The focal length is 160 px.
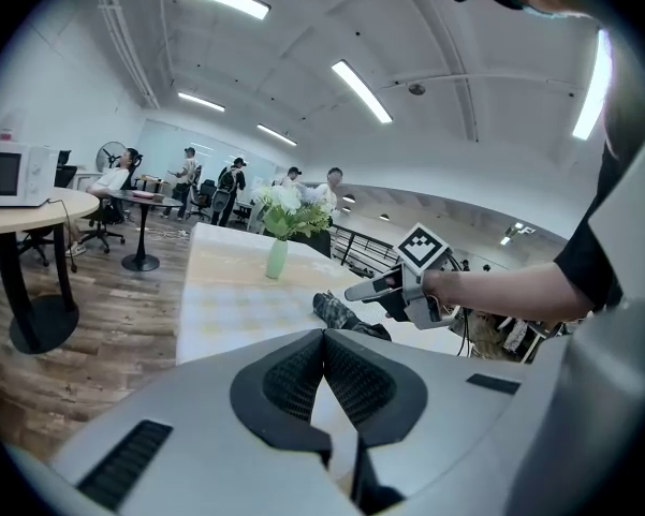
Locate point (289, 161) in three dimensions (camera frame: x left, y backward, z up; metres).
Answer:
(1.334, -5.809, 3.866)

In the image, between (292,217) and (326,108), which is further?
(326,108)

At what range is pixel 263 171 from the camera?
547.9 centimetres

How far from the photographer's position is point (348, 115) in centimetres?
340.1

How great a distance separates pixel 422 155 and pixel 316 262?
399.7 centimetres

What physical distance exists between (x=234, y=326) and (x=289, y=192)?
0.392m

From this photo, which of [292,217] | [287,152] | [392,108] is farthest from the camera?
[287,152]

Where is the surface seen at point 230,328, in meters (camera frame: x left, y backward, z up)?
(0.187, -0.290, -0.145)

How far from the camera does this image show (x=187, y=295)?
1.030 feet

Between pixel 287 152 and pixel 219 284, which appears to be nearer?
pixel 219 284

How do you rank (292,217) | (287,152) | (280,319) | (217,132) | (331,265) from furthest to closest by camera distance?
(287,152) → (217,132) → (331,265) → (292,217) → (280,319)

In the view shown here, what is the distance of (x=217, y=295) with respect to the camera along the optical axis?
367 mm

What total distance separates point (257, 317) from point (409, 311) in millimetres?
324

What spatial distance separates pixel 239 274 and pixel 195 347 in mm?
326

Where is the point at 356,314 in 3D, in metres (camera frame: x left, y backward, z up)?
(-0.118, -0.539, -0.197)

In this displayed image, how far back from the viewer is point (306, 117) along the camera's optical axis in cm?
401.1

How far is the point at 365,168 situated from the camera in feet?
13.938

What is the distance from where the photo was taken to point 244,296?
413mm

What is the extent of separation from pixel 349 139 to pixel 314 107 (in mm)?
1610

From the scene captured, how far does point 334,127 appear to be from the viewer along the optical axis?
4140 millimetres

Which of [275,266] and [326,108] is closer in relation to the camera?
[275,266]

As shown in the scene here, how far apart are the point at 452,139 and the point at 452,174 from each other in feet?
2.845

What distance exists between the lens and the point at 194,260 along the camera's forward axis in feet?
1.544
